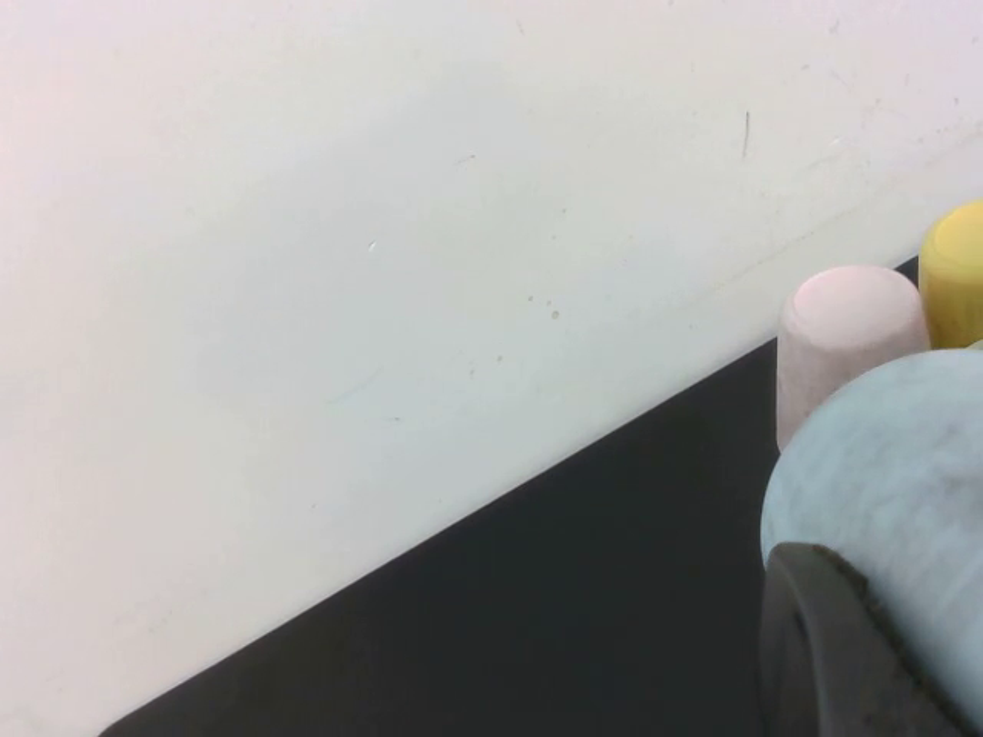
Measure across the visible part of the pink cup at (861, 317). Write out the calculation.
Physical size ≈ 7.5 cm
Endpoints: (777, 375), (913, 283)
Size in the image = sqrt((913 - 777)^2 + (375 - 283)^2) = 164 px
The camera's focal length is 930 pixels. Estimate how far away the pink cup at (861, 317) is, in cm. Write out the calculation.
Depth = focal length * physical size / size in the image = 930 * 7.5 / 164 = 42.5 cm
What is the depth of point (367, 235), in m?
0.518
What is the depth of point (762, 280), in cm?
63.9
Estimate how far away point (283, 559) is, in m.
0.590
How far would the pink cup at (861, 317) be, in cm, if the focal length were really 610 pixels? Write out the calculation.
Depth = focal length * physical size / size in the image = 610 * 7.5 / 164 = 27.9 cm
